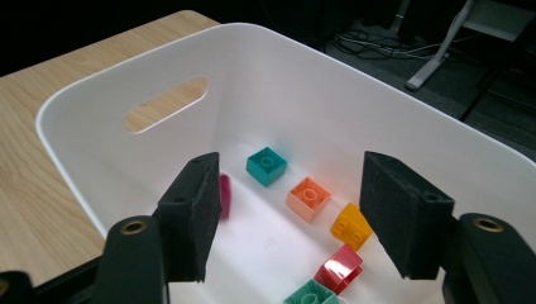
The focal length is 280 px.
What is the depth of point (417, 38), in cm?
187.7
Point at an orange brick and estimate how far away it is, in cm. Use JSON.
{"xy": [309, 198], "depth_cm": 26.7}
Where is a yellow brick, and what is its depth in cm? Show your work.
Pixel: (350, 226)
Edges: (339, 216), (366, 238)
Size in the image = sqrt((366 - 339)^2 + (238 - 216)^2) = 35 px
Physical size: about 2.9 cm
Distance = focal length * physical size / size in the image = 280 * 2.9 / 35 = 23.2 cm
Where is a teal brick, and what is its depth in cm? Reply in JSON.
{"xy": [266, 166], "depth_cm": 28.8}
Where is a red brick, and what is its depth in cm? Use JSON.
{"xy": [339, 267], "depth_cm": 21.6}
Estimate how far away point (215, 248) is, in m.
0.25
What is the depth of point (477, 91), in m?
1.57
